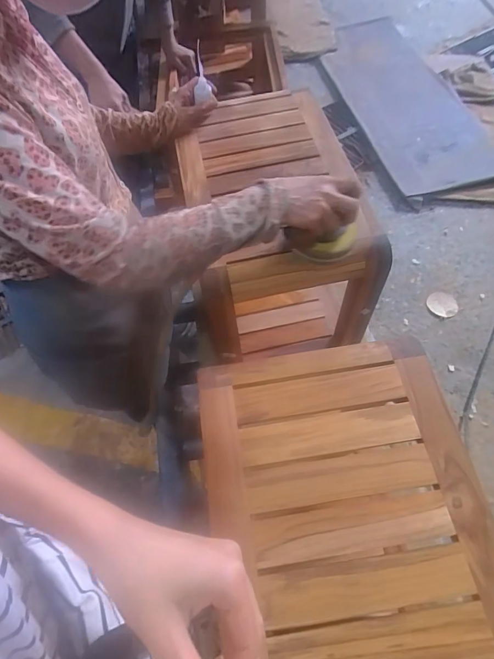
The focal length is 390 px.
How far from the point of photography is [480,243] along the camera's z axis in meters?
1.689

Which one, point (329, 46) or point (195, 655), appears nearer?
point (195, 655)

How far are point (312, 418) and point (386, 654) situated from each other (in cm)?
23.2

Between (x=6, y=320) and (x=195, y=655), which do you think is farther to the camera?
(x=6, y=320)

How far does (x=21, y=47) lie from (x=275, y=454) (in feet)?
1.737

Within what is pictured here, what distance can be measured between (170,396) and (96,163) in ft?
2.154

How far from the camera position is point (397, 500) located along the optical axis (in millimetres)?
428

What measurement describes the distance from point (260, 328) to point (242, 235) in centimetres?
44.9

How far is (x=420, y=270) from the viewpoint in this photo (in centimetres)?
165.0

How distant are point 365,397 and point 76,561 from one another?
13.79 inches

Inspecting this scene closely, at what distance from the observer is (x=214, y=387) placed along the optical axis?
0.503 m

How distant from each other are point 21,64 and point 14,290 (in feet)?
0.979

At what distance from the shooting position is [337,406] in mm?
484

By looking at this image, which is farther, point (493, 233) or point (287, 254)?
point (493, 233)

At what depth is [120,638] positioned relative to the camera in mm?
291

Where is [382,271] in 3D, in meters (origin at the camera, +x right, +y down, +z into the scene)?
(0.222, -0.096, 0.638)

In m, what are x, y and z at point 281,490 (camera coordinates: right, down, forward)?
(0.039, 0.182, 0.441)

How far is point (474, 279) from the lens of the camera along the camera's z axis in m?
1.602

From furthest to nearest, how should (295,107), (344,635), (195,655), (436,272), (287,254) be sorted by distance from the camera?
(436,272)
(295,107)
(287,254)
(344,635)
(195,655)

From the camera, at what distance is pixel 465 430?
1313 millimetres

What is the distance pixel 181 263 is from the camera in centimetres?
47.9

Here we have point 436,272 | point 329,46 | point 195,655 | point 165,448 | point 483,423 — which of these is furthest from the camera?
point 329,46

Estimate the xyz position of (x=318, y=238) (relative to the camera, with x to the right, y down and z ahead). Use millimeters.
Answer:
(103, -133, 565)
